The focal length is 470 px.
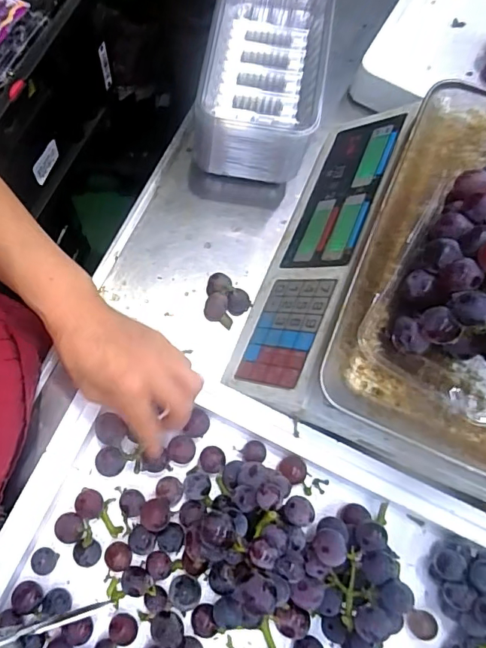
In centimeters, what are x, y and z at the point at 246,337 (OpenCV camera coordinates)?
(-0.4, 1.5, 47.5)

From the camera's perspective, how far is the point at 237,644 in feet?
1.32

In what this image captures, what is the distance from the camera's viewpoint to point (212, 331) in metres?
0.49

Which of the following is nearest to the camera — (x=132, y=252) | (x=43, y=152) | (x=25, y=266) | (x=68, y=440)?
(x=25, y=266)

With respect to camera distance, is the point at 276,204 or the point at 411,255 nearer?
the point at 411,255

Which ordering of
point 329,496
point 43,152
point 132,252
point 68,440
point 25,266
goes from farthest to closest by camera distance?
point 43,152, point 132,252, point 329,496, point 68,440, point 25,266

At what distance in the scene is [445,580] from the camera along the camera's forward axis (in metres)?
0.41

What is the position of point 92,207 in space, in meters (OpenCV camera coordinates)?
(-0.502, -0.370, 1.465)

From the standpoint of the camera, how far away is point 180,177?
1.768ft

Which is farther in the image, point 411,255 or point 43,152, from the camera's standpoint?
point 43,152

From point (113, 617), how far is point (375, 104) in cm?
60.2

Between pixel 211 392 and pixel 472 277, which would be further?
pixel 211 392

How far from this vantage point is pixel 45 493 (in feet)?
1.26

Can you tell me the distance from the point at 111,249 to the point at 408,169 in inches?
11.63

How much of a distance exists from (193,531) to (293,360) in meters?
0.17

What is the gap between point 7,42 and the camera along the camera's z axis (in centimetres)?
57.8

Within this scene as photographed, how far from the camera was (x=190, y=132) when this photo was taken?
55.7cm

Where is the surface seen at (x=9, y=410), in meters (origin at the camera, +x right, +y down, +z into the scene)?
(-0.193, 0.071, 0.355)

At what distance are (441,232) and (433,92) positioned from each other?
187mm

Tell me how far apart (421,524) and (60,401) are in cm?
35.3

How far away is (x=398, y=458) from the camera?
41.1cm

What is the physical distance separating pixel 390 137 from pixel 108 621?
52.7 centimetres

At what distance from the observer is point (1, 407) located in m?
0.34
